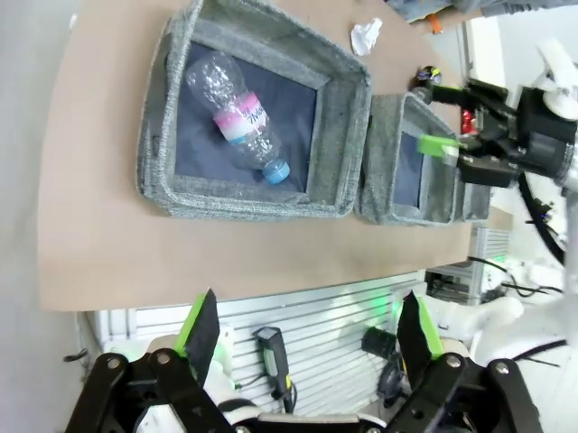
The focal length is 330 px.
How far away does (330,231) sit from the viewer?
21.18 inches

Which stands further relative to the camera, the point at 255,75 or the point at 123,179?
the point at 255,75

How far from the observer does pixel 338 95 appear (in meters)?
0.47

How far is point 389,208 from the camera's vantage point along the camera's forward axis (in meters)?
0.52

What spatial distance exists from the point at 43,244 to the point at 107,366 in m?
0.26

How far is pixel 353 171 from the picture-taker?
456mm

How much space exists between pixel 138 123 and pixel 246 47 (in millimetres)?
166

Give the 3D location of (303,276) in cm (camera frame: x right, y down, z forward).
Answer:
(1.9, 8.7, 50.6)

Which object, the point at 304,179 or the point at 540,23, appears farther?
the point at 540,23

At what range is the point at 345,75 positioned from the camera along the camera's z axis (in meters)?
0.45

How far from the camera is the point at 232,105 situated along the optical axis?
1.073ft

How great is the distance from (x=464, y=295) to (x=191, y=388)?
2.14m

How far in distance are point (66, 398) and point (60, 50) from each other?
1.15 meters

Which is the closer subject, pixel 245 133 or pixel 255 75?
pixel 245 133

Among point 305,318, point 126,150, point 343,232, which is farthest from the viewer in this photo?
point 305,318

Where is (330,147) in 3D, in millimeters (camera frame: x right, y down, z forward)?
(57, -108, 478)

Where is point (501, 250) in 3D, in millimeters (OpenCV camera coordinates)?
(1617, 231, 2170)

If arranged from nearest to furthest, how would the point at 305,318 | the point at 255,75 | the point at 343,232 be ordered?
the point at 255,75 < the point at 343,232 < the point at 305,318

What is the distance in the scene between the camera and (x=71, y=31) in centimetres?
24.1

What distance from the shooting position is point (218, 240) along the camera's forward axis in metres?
0.40

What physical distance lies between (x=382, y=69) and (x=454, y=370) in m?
0.63

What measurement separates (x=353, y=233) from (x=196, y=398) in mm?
519

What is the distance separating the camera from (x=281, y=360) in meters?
0.64
